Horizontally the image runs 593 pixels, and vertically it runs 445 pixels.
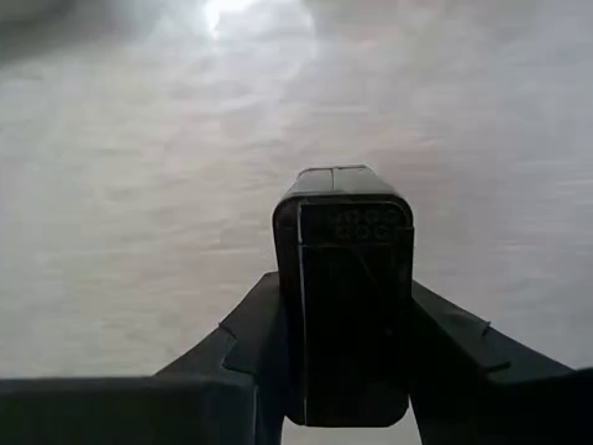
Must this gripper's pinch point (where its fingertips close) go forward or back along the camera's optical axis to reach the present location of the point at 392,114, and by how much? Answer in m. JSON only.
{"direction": "forward", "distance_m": 0.108}

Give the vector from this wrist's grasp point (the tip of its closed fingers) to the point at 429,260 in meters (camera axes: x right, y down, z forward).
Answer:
(0.068, 0.004, 0.132)

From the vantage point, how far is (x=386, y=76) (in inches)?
8.31

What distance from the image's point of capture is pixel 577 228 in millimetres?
226

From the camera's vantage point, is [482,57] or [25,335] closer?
[482,57]

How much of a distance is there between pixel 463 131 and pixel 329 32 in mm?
89

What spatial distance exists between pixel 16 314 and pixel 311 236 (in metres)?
0.291

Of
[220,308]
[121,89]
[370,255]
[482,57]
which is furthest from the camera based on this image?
[220,308]

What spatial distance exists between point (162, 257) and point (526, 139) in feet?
0.740

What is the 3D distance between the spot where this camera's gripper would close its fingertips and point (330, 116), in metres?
0.136

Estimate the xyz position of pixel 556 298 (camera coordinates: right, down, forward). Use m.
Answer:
(0.159, 0.046, 0.240)

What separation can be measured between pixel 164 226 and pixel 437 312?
0.666 feet

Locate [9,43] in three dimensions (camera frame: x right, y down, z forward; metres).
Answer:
(-0.162, -0.100, 0.225)

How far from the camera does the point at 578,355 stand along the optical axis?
0.250 metres

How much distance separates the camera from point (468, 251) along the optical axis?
0.776 ft

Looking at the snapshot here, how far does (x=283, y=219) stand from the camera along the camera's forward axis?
3.27 inches

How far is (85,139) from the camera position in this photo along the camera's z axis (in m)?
0.238

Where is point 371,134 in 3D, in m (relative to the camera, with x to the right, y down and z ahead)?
(0.041, -0.049, 0.221)

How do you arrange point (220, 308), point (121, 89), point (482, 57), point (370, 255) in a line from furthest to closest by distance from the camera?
point (220, 308), point (121, 89), point (482, 57), point (370, 255)

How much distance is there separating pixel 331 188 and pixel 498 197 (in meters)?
0.176

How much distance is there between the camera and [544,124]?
211 millimetres

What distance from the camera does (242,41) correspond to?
213 millimetres

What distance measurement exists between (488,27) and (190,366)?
0.706 feet

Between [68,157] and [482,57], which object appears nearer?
[482,57]

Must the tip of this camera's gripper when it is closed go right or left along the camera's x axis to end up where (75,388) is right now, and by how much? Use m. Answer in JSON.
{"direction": "left", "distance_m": 0.031}

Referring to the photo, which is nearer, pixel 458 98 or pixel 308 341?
pixel 308 341

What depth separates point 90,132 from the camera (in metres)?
0.237
